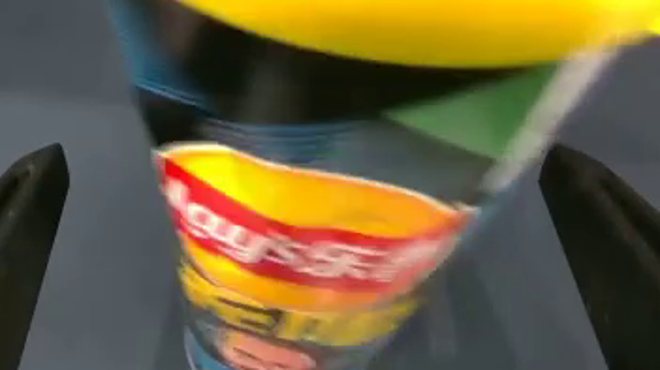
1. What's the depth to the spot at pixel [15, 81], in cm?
approximately 28.9 centimetres
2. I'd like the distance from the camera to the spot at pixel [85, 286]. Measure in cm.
approximately 23.9 centimetres
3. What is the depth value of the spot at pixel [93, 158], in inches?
approximately 10.7 inches
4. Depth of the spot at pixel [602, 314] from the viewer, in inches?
approximately 4.3 inches
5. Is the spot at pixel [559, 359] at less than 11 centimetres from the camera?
nope
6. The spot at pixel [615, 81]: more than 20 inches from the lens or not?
nope
